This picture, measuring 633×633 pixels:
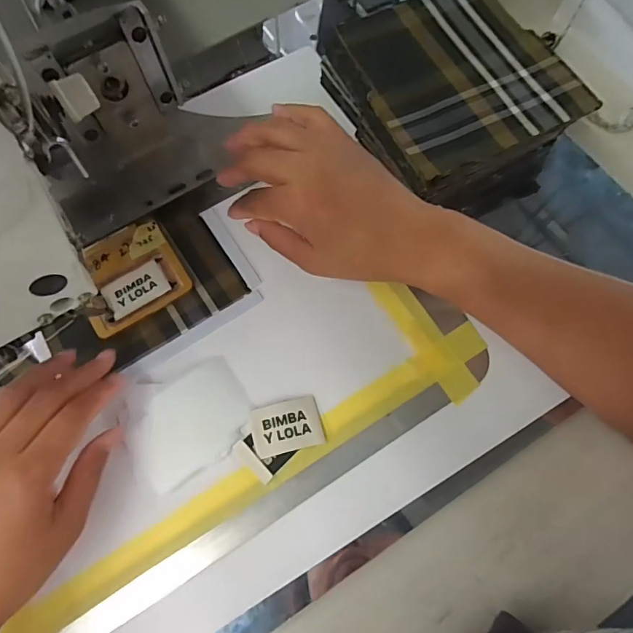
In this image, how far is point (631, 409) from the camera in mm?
260

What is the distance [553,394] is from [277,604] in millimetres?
234

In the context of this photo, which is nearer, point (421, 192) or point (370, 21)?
point (421, 192)

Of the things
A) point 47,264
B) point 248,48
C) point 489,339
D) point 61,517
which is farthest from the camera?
point 248,48

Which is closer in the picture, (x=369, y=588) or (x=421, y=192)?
(x=369, y=588)

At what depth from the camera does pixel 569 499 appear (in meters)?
0.29

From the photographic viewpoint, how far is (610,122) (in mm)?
408

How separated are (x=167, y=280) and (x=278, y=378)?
119mm

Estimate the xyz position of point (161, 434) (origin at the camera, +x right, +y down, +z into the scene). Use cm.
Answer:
(-10.8, 8.3, 29.1)

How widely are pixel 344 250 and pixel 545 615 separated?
0.879 feet

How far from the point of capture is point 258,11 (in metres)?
0.47

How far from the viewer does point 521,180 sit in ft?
1.25

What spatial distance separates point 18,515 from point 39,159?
0.18 meters

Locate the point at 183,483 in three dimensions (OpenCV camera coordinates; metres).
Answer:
(-0.091, 0.114, 0.282)

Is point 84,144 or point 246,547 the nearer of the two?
point 246,547

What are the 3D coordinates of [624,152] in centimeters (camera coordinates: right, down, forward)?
(28.7, -15.2, 40.5)

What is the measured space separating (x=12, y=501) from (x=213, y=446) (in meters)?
0.12

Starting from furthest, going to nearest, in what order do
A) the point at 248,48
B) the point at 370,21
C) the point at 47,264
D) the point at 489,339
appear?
the point at 248,48
the point at 370,21
the point at 489,339
the point at 47,264

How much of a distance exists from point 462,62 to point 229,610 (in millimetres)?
437

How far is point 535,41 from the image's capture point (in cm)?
35.9

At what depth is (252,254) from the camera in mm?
348

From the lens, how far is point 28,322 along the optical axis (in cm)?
23.6

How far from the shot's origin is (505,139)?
1.061 feet
